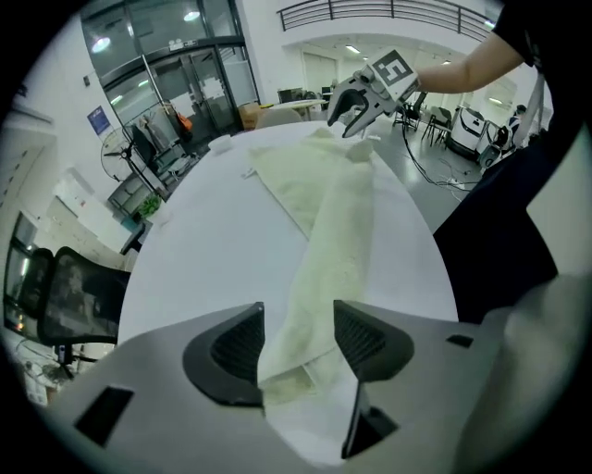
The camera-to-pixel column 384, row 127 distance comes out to 235.1 centimeters.
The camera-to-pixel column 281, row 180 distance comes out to 30.9 centimeters.
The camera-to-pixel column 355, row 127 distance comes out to 23.4 centimeters.
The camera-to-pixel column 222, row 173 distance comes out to 38.2 centimeters.
